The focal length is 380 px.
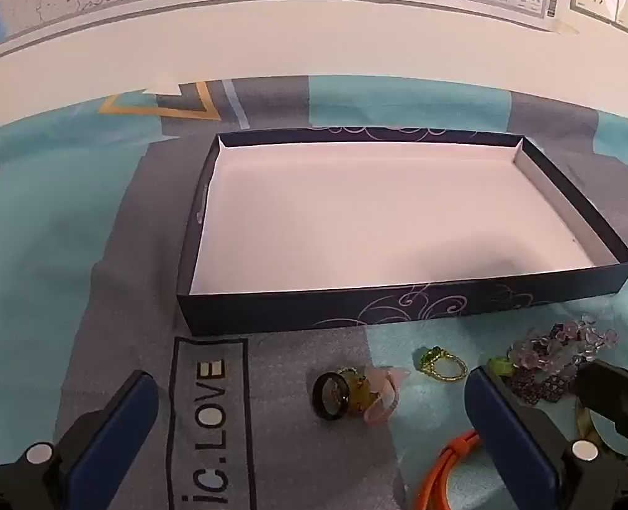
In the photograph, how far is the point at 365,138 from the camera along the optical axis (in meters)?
0.321

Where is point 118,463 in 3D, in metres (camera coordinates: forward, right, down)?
(0.073, -0.047, 0.050)

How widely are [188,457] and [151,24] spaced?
0.407m

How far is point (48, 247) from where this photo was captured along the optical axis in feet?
0.798

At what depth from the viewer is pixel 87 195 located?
11.67 inches

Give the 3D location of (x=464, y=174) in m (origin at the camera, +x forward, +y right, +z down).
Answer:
(0.319, 0.135, -0.073)

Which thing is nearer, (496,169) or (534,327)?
(534,327)

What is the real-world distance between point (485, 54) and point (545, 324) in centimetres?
34.6

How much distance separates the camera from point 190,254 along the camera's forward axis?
20.2 cm

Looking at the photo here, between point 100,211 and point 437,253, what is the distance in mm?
261

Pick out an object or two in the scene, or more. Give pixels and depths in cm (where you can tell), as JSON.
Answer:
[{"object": "pink ring", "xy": [385, 391]}, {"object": "black ring", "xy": [327, 394]}, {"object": "shallow dark blue box", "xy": [407, 312], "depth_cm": 19.5}]

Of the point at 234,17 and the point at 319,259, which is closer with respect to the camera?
the point at 319,259

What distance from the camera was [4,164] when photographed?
14.43 inches

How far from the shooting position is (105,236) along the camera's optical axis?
25.3 centimetres

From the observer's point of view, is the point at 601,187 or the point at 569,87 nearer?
the point at 601,187

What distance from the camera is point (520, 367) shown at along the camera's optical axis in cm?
17.5

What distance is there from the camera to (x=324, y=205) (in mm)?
278
